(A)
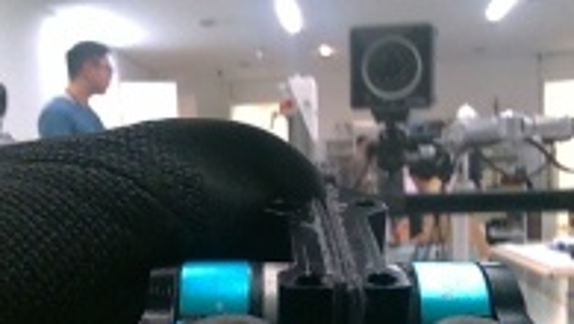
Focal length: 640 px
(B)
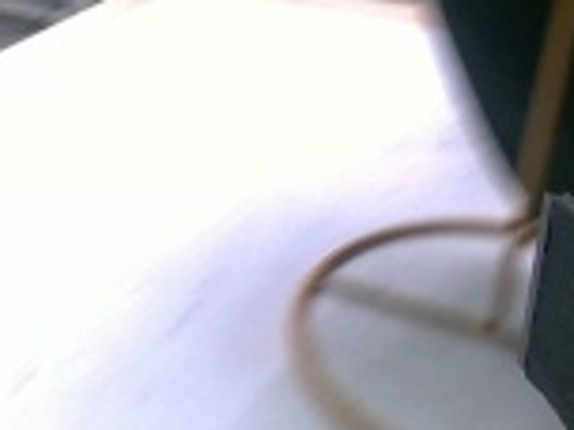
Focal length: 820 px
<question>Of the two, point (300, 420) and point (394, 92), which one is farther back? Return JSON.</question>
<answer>{"estimate": "point (394, 92)"}</answer>
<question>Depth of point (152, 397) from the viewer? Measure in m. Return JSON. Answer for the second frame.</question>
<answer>{"estimate_m": 0.30}</answer>
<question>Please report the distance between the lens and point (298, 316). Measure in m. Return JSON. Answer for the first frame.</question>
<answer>{"estimate_m": 0.09}</answer>
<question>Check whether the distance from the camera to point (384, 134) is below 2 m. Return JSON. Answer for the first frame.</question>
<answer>{"estimate": true}</answer>
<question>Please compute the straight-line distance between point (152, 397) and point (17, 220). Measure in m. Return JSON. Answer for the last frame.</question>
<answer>{"estimate_m": 0.15}</answer>
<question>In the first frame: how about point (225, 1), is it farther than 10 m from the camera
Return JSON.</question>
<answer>{"estimate": false}</answer>
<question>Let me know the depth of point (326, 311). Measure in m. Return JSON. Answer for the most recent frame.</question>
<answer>{"estimate_m": 0.35}</answer>
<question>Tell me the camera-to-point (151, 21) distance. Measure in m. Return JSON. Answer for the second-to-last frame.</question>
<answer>{"estimate_m": 5.69}</answer>
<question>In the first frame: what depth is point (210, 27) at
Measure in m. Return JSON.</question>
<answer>{"estimate_m": 5.67}</answer>
